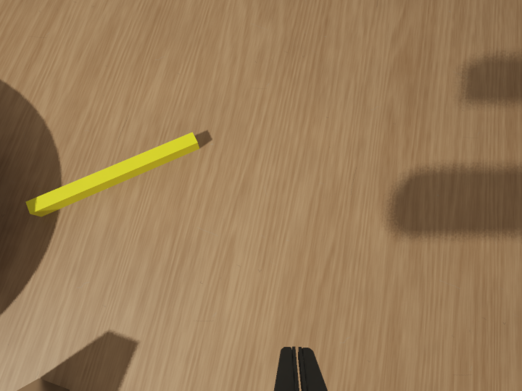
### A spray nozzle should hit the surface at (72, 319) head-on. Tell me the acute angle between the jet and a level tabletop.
90°

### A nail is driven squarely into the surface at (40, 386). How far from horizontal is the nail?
0°

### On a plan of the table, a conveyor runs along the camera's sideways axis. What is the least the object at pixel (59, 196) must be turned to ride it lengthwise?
27°

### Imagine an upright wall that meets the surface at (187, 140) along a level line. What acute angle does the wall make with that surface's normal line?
0°

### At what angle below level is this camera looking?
76°

